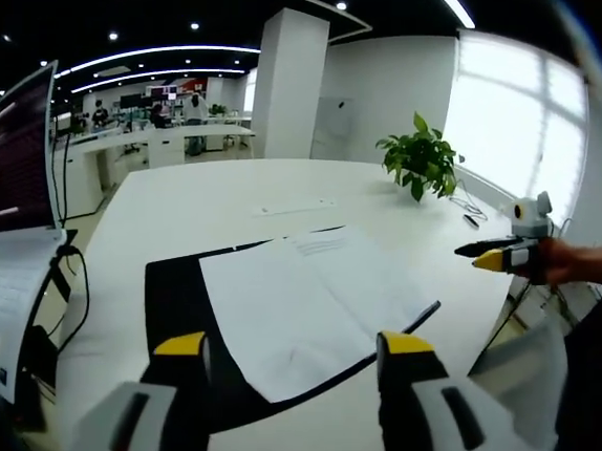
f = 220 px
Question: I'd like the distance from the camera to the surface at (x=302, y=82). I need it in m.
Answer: 2.53

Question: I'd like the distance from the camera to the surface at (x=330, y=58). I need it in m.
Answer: 3.07

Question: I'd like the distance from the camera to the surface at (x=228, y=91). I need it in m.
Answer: 6.33

